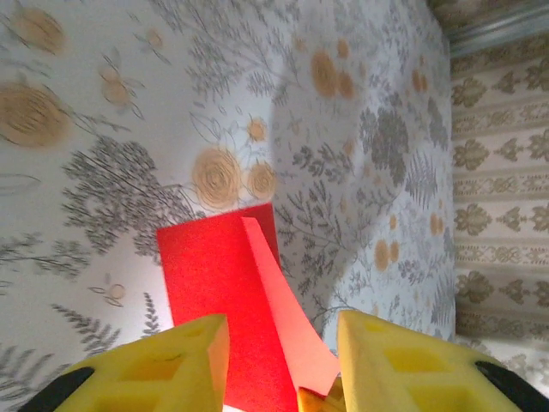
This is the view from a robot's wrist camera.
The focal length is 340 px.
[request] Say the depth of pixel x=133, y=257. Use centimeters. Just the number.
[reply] 17.6
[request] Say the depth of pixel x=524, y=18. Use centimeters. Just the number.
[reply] 65.6
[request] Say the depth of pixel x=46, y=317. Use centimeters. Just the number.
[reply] 14.6
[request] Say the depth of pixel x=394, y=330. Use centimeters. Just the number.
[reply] 7.7
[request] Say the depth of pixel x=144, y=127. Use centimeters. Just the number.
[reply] 18.4
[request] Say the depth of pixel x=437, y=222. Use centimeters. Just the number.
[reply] 59.1
